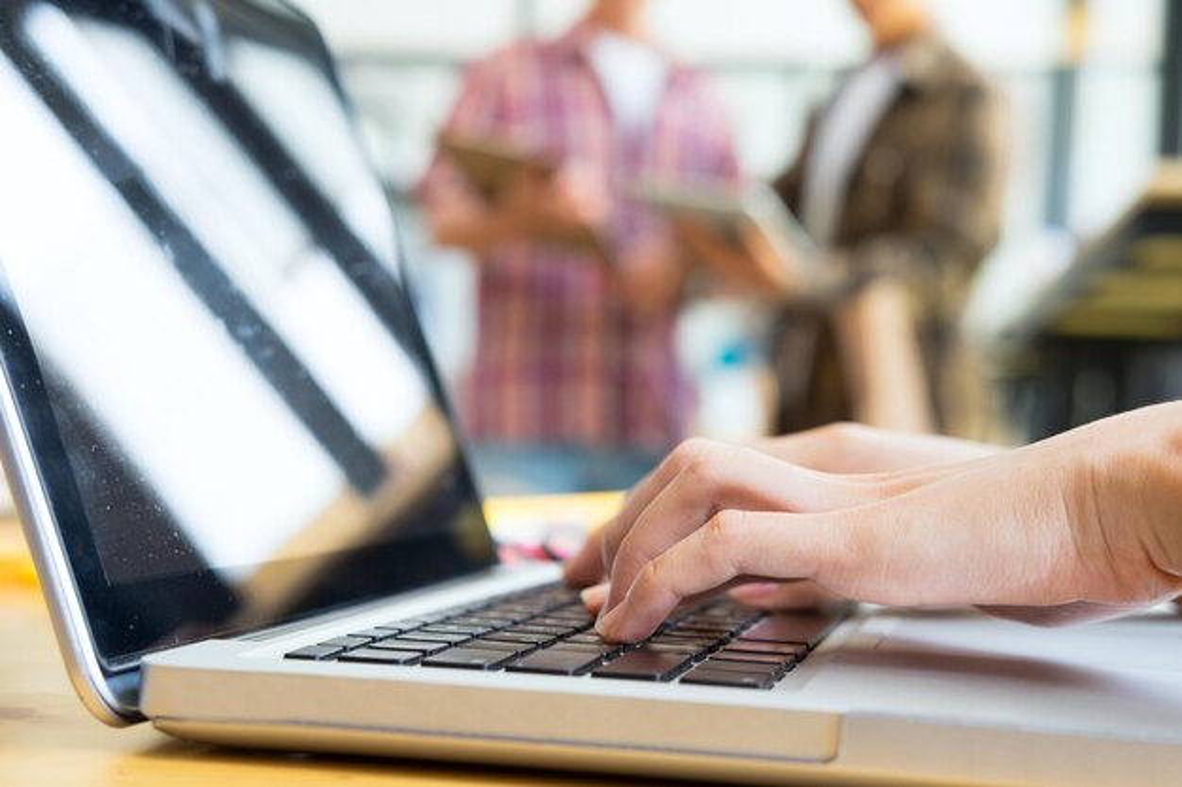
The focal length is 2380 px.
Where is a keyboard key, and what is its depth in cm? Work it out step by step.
Pixel: (646, 665)
Edge pixels: (593, 672), (692, 663)
Size in pixels = sqrt((692 - 593)^2 + (672 - 663)^2) = 99 px
Actual size: about 2.4 cm
Distance = focal length * actual size / size in pixels = 2380 * 2.4 / 99 = 57.7 cm
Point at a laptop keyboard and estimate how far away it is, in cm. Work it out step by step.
Pixel: (580, 650)
Edge pixels: (289, 653), (818, 642)
Size in pixels = sqrt((818 - 289)^2 + (653 - 642)^2) = 529 px
Actual size: about 13.6 cm
Distance = focal length * actual size / size in pixels = 2380 * 13.6 / 529 = 61.2 cm
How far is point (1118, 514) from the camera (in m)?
0.600
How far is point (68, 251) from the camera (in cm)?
62.3
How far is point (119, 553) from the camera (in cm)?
60.7
